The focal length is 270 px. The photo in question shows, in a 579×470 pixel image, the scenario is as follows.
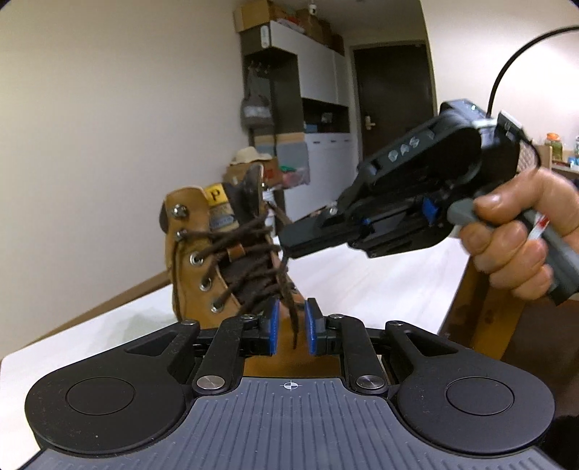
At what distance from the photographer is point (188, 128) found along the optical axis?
1.94m

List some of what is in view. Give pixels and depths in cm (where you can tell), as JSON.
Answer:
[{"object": "white bench", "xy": [362, 282], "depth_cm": 48.4}, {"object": "tan leather lace-up boot", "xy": [203, 253]}]

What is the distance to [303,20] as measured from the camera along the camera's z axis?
2.22m

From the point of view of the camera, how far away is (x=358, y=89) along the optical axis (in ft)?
10.18

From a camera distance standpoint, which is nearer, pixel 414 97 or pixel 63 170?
pixel 63 170

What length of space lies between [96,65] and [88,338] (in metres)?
1.81

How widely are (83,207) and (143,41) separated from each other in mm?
1275

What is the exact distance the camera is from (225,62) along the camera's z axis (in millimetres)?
2046

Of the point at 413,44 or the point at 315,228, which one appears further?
the point at 413,44

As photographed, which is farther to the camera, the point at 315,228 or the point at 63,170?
the point at 63,170

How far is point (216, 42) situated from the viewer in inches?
75.43

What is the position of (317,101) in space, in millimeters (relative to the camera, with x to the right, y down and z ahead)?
(298, -1443, 2677)

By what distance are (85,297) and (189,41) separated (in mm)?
2116

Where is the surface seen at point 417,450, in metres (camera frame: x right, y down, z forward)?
(0.027, 0.045, 0.039)

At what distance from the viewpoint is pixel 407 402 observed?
5.4cm

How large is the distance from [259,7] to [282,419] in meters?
2.85

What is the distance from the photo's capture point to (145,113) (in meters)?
1.62

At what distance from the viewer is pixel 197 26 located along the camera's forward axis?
170.8cm
